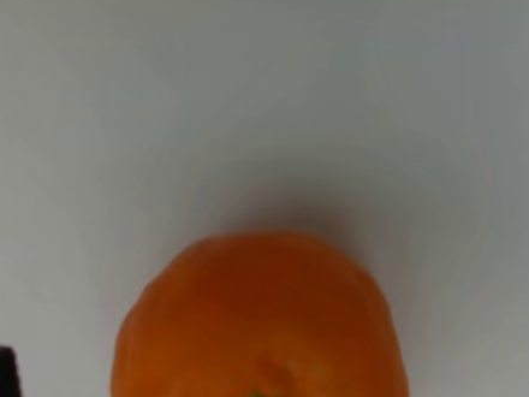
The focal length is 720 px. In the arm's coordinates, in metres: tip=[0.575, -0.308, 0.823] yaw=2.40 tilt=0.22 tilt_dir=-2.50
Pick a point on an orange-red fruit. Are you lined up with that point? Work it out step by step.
Orange-red fruit: pixel (269, 315)
Spot straight below the gripper: (295, 278)
Error right in the image ≈ -0.006 m
Error up in the image ≈ -0.007 m
Image right, in the arm's axes = (cos(yaw), sin(yaw)) = (cos(2.40), sin(2.40)) = (-0.737, 0.675)
Image up, in the arm's axes = (-sin(yaw), cos(yaw)) = (-0.675, -0.737)
Move = error right × image right + error up × image up = -0.006 × (-0.737, 0.675) + (-0.007) × (-0.675, -0.737) = (0.009, 0.001) m
Goal = tip + move = (0.575, -0.308) + (0.009, 0.001) = (0.584, -0.307) m
Distance to move = √(0.009² + 0.001²) = 0.009 m
Lined up (within 0.02 m)? 0.009 < 0.02, so yes
